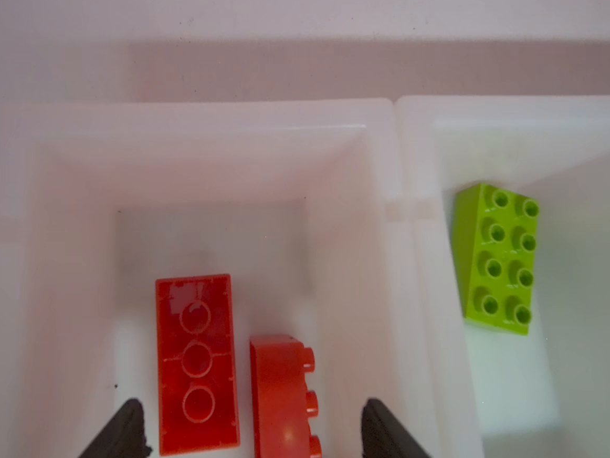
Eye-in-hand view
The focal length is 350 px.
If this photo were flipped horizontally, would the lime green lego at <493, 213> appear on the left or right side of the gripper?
left
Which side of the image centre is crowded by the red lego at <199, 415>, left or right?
left
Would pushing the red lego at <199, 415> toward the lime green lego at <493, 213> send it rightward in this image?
yes
